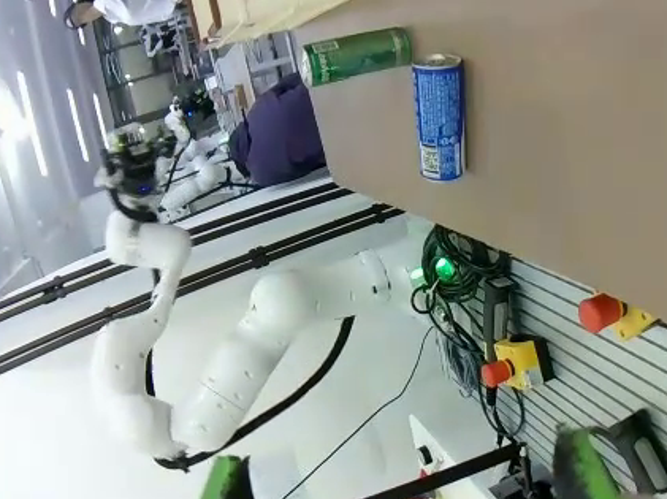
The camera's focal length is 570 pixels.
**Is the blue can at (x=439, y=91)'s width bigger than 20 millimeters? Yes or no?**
Yes.

